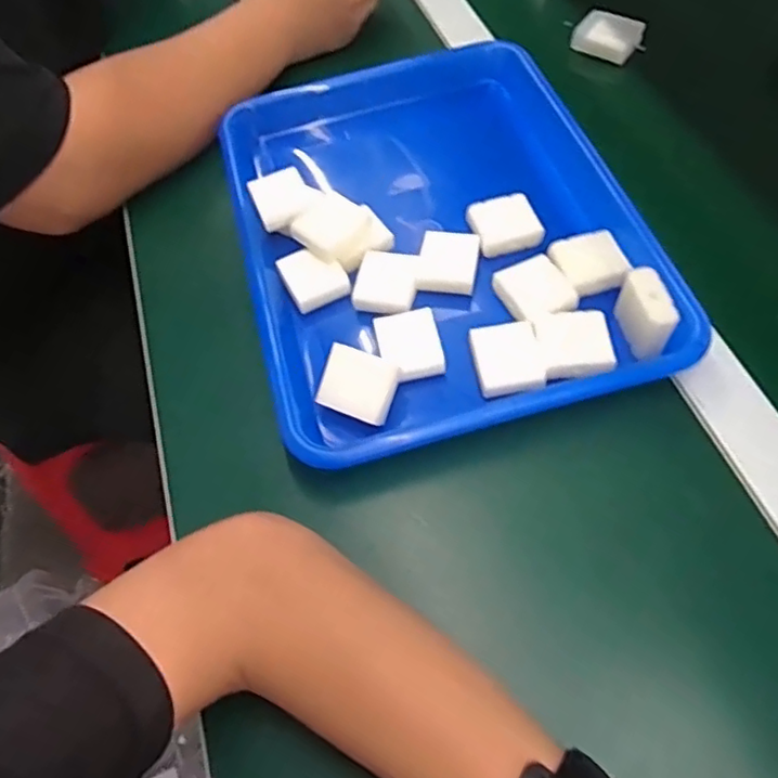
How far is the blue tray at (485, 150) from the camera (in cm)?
45.9
